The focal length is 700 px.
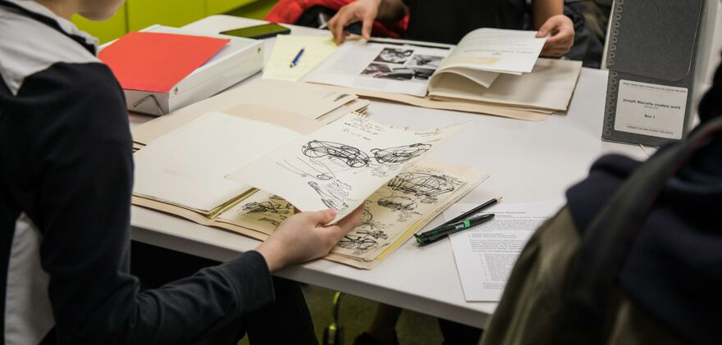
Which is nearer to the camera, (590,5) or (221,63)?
(221,63)

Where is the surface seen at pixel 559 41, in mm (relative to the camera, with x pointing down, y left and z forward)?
(-277, -420, 1485)

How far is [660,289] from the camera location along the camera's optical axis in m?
0.35

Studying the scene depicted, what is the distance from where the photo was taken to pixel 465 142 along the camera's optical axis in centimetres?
118

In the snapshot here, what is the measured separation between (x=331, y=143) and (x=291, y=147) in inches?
2.3

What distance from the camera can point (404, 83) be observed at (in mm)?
1423

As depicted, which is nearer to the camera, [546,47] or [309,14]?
[546,47]

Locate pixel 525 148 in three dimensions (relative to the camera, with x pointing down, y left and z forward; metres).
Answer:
(-0.04, -0.27, 1.15)

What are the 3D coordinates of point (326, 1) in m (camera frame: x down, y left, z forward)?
(-0.48, 0.10, 1.98)

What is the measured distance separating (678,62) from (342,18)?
2.66 feet

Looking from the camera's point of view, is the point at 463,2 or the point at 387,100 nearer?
the point at 387,100

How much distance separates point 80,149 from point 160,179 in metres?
0.34

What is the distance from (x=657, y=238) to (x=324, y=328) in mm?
1458

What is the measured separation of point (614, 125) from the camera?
1.18m

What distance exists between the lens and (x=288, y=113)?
121 centimetres

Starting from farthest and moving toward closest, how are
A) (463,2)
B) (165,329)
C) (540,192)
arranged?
(463,2) > (540,192) > (165,329)

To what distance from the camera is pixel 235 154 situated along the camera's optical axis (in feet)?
3.46

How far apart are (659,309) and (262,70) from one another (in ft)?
4.10

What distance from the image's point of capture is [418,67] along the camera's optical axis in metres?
1.48

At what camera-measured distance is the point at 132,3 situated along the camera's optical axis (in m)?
2.62

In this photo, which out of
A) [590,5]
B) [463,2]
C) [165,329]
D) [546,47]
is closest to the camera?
[165,329]

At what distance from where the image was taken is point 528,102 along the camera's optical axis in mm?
1310

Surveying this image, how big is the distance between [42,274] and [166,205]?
0.81 feet
